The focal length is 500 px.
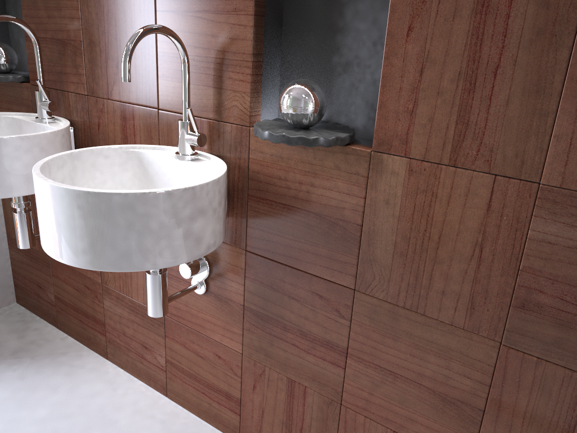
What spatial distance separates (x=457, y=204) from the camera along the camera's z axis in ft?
3.07

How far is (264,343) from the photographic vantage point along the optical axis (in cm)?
133

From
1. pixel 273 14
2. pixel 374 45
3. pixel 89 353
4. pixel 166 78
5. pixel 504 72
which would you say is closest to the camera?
pixel 504 72

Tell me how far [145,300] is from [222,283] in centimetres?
37

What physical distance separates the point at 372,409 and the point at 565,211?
635 millimetres

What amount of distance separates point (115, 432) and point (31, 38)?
121 centimetres

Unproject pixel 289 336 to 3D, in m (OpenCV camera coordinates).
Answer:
(0.00, 0.30, 1.27)

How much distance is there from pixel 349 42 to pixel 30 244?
1.19 m

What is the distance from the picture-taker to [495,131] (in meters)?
0.87

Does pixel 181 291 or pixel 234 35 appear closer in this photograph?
pixel 234 35

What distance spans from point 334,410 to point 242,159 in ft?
2.17

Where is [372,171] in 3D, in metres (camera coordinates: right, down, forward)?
(0.17, -0.09, 1.02)

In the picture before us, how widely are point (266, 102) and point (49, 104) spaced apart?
0.75 meters

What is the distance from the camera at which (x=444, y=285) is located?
0.99m

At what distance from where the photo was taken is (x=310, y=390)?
1.28 m

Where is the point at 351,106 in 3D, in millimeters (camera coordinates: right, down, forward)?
(144, -251, 1139)

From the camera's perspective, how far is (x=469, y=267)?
3.13 ft

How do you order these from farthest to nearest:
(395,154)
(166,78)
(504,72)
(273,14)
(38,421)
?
1. (38,421)
2. (166,78)
3. (273,14)
4. (395,154)
5. (504,72)

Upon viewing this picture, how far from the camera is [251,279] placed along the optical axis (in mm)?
1299

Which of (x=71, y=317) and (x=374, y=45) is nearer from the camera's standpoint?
(x=374, y=45)

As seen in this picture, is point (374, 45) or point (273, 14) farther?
point (273, 14)

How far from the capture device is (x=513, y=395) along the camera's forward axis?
3.15ft

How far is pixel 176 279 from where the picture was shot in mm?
1481
